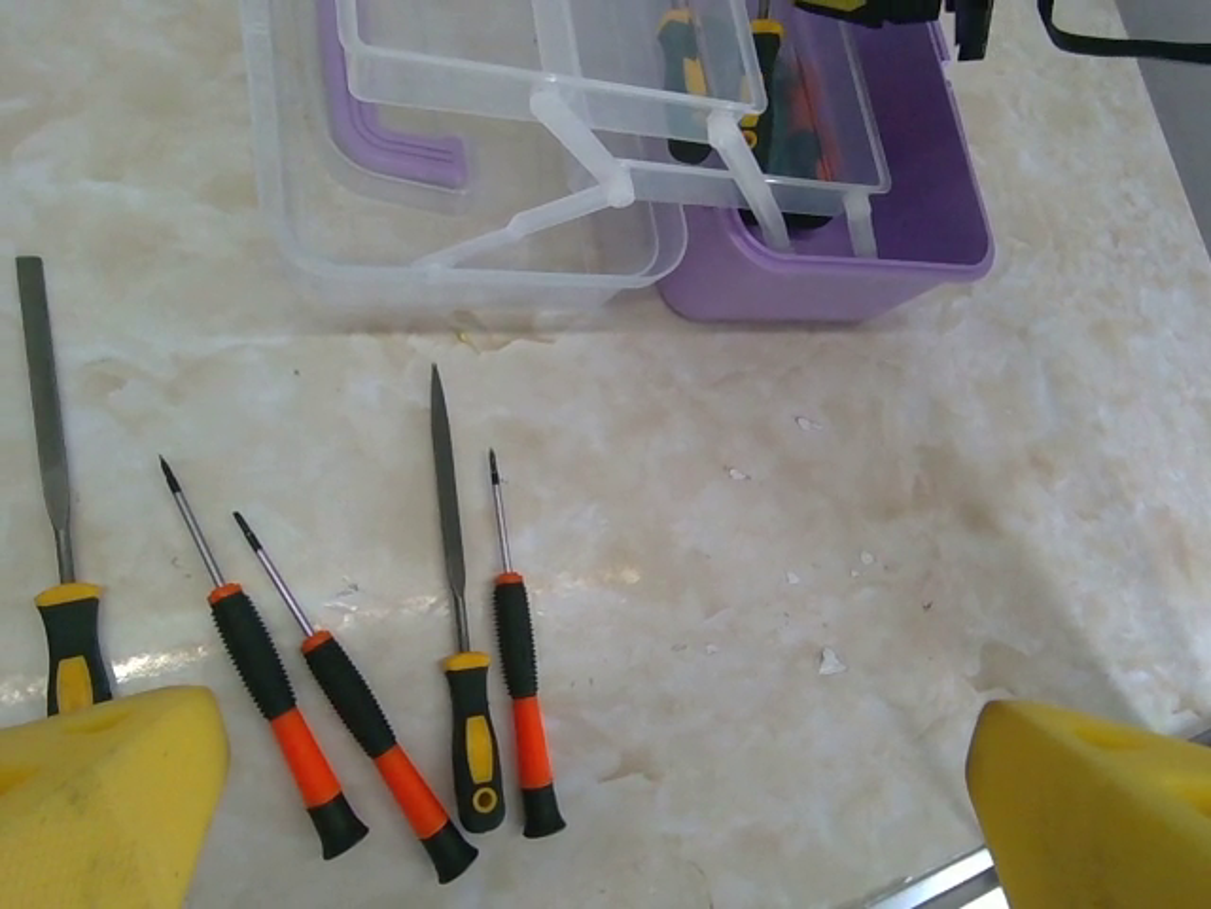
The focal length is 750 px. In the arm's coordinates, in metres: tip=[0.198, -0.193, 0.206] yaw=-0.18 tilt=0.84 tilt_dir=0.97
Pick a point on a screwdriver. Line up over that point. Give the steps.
Screwdriver: at (333, 671)
Going straight down, the gripper lands at: (369, 700)
Offset right in the picture ≈ -0.012 m
Offset up in the picture ≈ 0.010 m
Picture right, in the arm's axes = (cos(yaw), sin(yaw)) = (cos(-0.18), sin(-0.18)) = (0.984, -0.179)
Picture up, in the arm's axes = (-sin(yaw), cos(yaw)) = (0.179, 0.984)
Move = offset right · picture right + offset up · picture up = -0.012 · (0.984, -0.179) + 0.010 · (0.179, 0.984) = (-0.010, 0.012) m
Goal = tip + move = (0.198, -0.193) + (-0.010, 0.012) = (0.188, -0.181) m
Length of the move = √((-0.010)² + 0.012²) = 0.016 m
Already lined up (within 0.02 m)? 0.016 < 0.02, so yes
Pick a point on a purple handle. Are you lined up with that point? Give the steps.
Purple handle: at (422, 160)
Going straight down, the gripper lands at: (369, 700)
Offset right in the picture ≈ 0.001 m
Offset up in the picture ≈ 0.221 m
Picture right, in the arm's axes = (cos(yaw), sin(yaw)) = (cos(-0.18), sin(-0.18)) = (0.984, -0.179)
Picture up, in the arm's axes = (-sin(yaw), cos(yaw)) = (0.179, 0.984)
Move = offset right · picture right + offset up · picture up = 0.001 · (0.984, -0.179) + 0.221 · (0.179, 0.984) = (0.041, 0.217) m
Goal = tip + move = (0.198, -0.193) + (0.041, 0.217) = (0.239, 0.024) m
Length of the move = √(0.041² + 0.217²) = 0.221 m
Lined up (within 0.02 m)? 0.221 ≥ 0.02, so no
